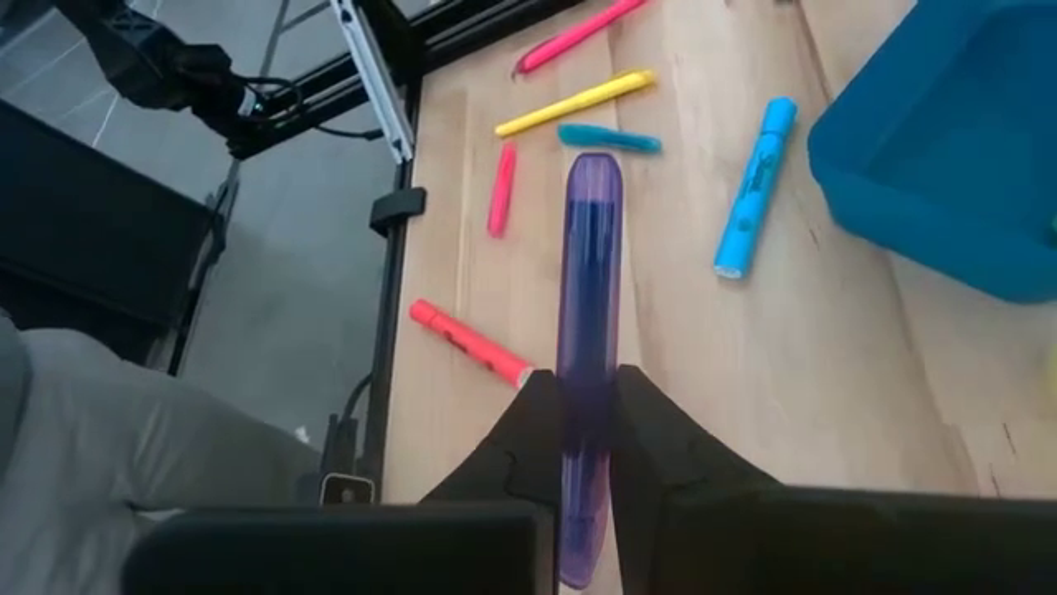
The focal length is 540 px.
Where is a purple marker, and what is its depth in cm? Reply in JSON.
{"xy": [592, 195], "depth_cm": 9.5}
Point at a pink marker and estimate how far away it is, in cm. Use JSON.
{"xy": [507, 159], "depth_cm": 44.4}
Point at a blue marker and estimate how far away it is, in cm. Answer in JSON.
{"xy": [735, 250], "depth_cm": 31.0}
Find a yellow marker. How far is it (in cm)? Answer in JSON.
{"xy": [625, 83], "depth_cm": 41.0}
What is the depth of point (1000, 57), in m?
0.297
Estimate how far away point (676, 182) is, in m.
0.364
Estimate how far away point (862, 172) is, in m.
0.308
